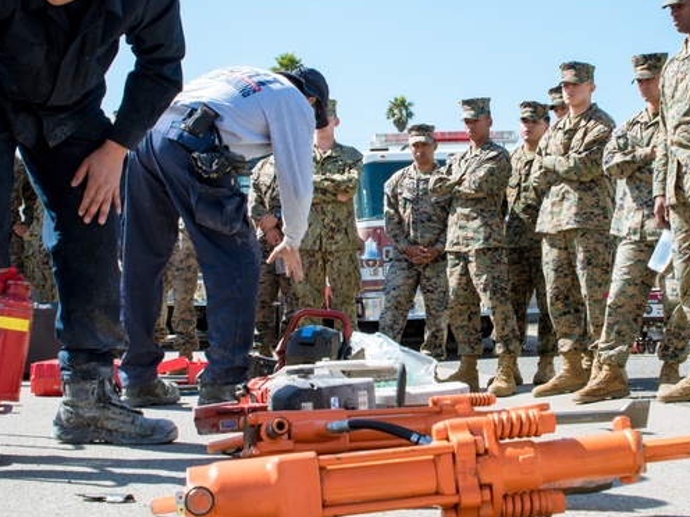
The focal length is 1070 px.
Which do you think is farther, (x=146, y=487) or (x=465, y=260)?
(x=465, y=260)

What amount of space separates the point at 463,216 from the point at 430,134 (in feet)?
7.33

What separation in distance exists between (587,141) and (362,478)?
5.41m

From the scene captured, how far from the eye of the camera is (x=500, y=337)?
7.74 m

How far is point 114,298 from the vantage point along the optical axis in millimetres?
4468

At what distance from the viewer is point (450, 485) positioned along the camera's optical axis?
253 centimetres

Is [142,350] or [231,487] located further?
[142,350]

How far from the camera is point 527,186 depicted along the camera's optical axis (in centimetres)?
836

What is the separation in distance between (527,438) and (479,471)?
13.7 inches

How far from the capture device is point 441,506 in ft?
8.51

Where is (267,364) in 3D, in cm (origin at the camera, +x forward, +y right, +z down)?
(613, -43, 60)

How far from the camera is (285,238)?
520cm

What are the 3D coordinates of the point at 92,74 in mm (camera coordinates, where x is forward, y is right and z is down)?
(4096, -939, -692)

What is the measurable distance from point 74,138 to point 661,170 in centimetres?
364

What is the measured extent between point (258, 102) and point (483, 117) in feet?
13.1

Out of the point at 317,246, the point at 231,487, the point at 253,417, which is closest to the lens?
the point at 231,487

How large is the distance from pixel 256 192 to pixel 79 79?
6093 mm

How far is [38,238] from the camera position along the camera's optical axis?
1127 centimetres

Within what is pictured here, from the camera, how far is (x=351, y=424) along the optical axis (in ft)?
9.10

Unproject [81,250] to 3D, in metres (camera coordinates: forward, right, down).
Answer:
(4.36, -1.04, -0.03)

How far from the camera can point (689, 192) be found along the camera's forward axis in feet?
19.5

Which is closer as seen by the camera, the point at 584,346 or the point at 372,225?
the point at 584,346

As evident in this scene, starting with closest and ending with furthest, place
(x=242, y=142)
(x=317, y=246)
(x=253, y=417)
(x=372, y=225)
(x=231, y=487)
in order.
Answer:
(x=231, y=487) → (x=253, y=417) → (x=242, y=142) → (x=317, y=246) → (x=372, y=225)
